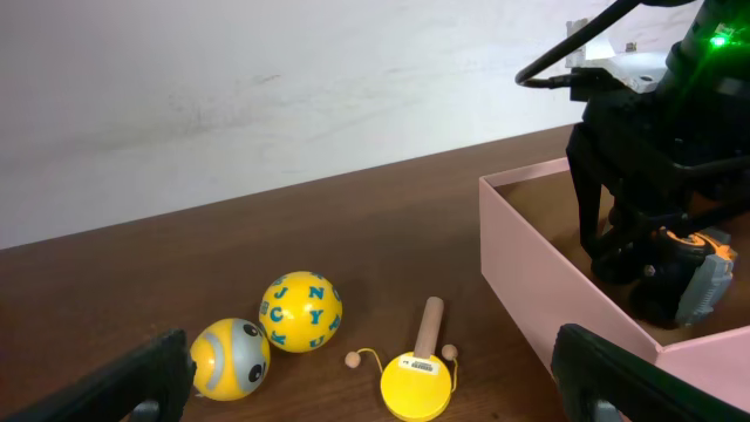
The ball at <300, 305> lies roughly 197 millimeters from the fingertips.
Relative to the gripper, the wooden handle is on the right.
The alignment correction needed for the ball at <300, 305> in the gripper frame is 56 millimeters to the left and 114 millimeters down.
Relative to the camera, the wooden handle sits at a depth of 313 millimeters.
